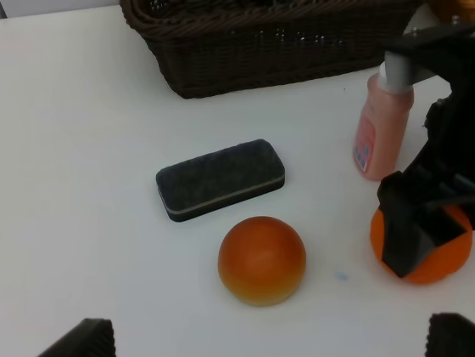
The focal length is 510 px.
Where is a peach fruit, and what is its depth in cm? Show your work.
Location: (261, 259)
Opposite edges: (261, 216), (261, 305)
Apparent size = 305 - 216 = 89 px
Actual size ≈ 6.8 cm
Distance = focal length * actual size / apparent size = 510 * 6.8 / 89 = 39.0 cm
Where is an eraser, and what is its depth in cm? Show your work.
Location: (220, 178)
Opposite edges: (161, 198), (279, 159)
Apparent size = sqrt((279 - 161)^2 + (198 - 159)^2) = 124 px
Actual size ≈ 11.3 cm
Distance = focal length * actual size / apparent size = 510 * 11.3 / 124 = 46.5 cm
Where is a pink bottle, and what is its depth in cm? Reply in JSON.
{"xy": [382, 127], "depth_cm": 42.4}
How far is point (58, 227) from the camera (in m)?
0.44
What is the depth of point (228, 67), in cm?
50.9
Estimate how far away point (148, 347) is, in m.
0.38
